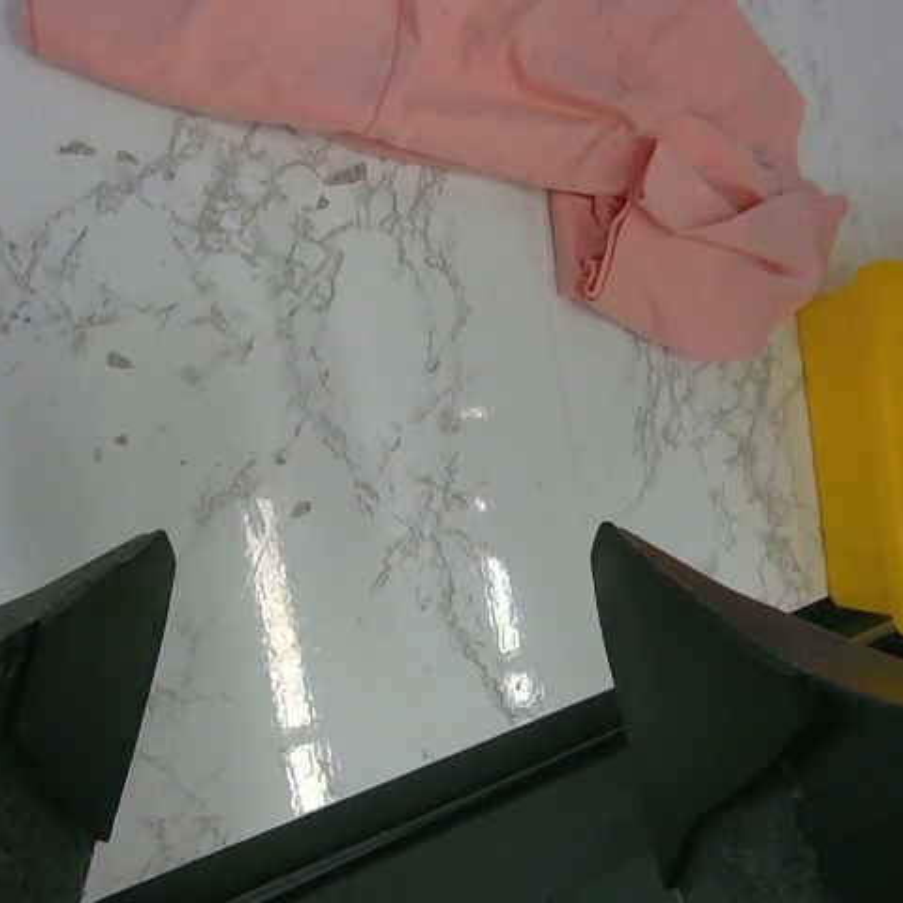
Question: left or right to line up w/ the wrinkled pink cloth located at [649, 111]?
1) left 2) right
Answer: 2) right

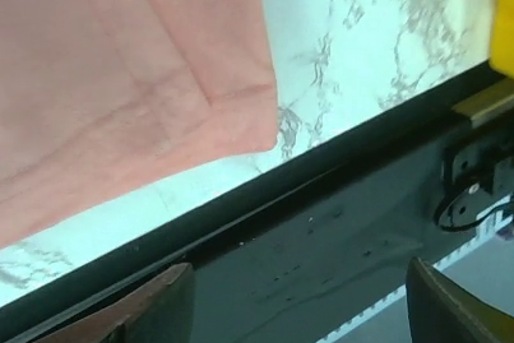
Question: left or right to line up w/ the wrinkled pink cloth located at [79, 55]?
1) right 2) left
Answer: 2) left

